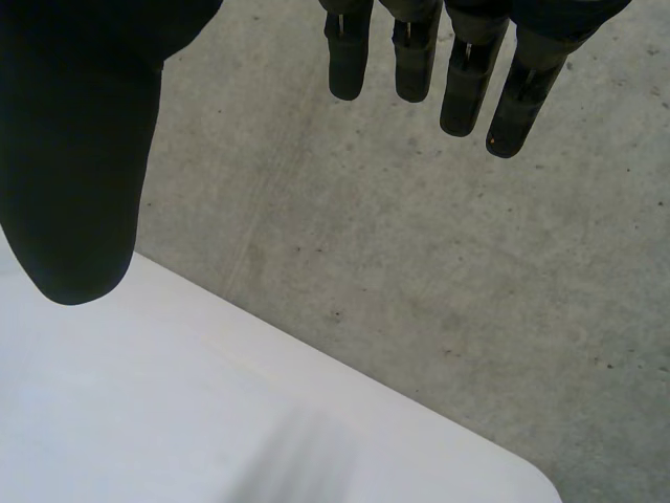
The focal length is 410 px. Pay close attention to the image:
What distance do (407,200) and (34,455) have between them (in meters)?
0.584

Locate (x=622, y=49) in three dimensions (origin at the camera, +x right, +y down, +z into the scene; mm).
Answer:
(425, -290, 597)

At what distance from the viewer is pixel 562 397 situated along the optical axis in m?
0.680

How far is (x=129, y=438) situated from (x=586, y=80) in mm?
775

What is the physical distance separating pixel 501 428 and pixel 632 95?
1.860 feet

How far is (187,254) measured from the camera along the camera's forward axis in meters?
0.803

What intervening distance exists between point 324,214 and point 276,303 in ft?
0.626

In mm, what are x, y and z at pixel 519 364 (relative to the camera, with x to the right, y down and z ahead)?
(317, 195, 689)

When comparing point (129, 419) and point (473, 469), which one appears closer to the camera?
point (129, 419)

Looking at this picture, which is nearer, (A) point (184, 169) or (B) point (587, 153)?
(B) point (587, 153)

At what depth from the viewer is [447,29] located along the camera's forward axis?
2.126 feet

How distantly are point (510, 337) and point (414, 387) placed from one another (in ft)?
0.614

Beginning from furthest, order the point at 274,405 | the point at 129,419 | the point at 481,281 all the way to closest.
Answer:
the point at 481,281
the point at 274,405
the point at 129,419

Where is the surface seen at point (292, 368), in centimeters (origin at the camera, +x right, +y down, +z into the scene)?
(-6.3, 19.5, 67.1)

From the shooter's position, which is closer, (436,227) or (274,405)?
(274,405)

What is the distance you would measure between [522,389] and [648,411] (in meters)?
0.189

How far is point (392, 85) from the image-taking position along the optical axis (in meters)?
0.674

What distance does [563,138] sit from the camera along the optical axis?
63.0cm

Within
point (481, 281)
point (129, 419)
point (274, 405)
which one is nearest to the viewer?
point (129, 419)

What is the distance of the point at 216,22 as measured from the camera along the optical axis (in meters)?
0.718

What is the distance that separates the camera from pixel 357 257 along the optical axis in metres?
0.729

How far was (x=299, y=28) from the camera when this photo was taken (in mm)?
693

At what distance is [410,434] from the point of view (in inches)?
24.95
